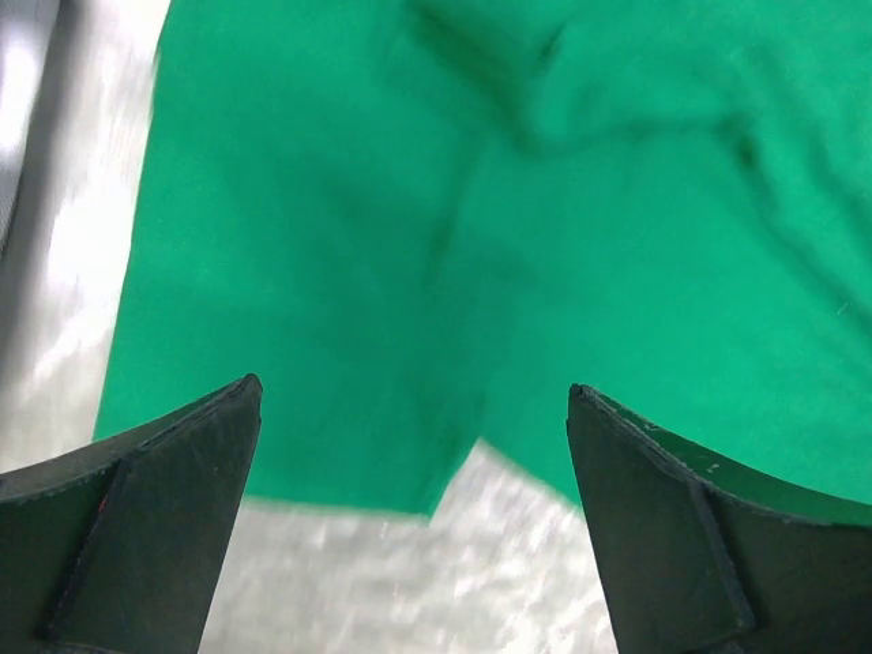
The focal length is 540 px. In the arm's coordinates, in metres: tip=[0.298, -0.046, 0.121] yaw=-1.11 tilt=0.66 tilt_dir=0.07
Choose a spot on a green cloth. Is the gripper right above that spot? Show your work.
Green cloth: at (428, 214)
Going straight down, the gripper lands at: (357, 307)
Offset right in the picture: about 0.033 m
Offset up in the picture: about 0.043 m
Picture right, in the arm's axes = (cos(yaw), sin(yaw)) = (cos(-1.11), sin(-1.11)) = (0.445, -0.896)
Picture up, in the arm's axes = (-sin(yaw), cos(yaw)) = (0.896, 0.445)
Move = offset right * picture right + offset up * picture up = 0.033 * (0.445, -0.896) + 0.043 * (0.896, 0.445) = (0.053, -0.010) m
Target = tip + move = (0.298, -0.046) + (0.053, -0.010) = (0.351, -0.056) m
Distance to move = sqrt(0.053^2 + (-0.010)^2) = 0.054 m
Lined up (within 0.02 m)? 0.054 >= 0.02, so no
